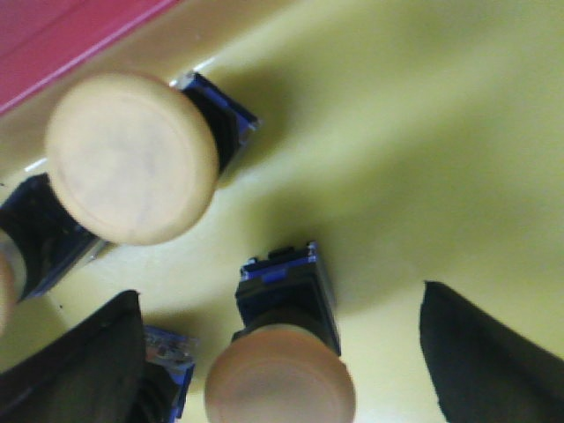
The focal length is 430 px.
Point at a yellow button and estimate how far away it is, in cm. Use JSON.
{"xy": [132, 153], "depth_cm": 9.7}
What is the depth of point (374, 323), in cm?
18.5
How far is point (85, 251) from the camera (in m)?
0.153
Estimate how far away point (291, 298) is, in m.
0.146
